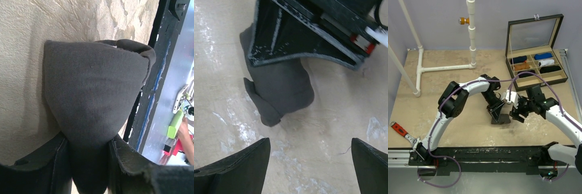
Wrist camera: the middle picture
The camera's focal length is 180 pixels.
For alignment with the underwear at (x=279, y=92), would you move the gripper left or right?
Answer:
Left.
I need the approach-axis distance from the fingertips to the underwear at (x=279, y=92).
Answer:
About 57 mm.
